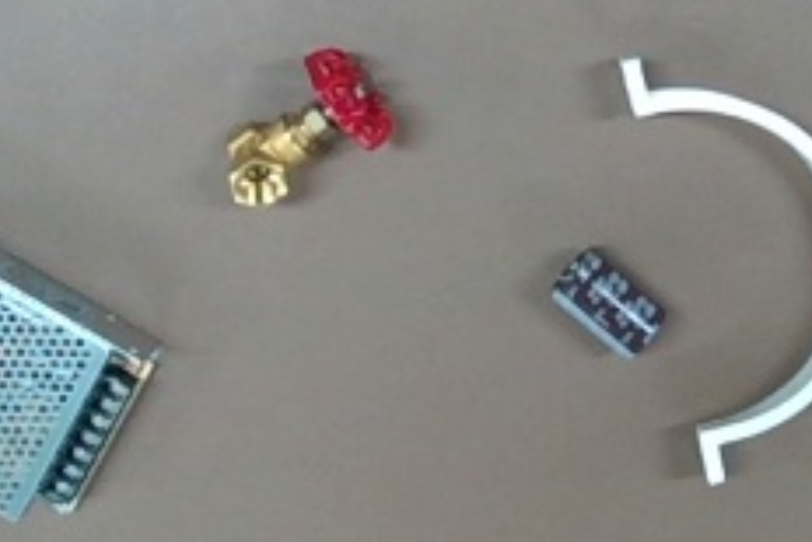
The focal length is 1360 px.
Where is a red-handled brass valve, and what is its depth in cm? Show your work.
Location: (271, 148)
Opposite edges: (232, 161), (370, 85)
Apparent span = sqrt((370 - 232)**2 + (161 - 85)**2) = 158 px
Physical span ~ 7.2 cm
Depth = focal length * physical span / apparent span = 1360 * 7.2 / 158 = 62.0 cm
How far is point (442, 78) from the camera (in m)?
0.625
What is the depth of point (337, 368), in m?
0.645
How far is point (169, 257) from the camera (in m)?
0.641
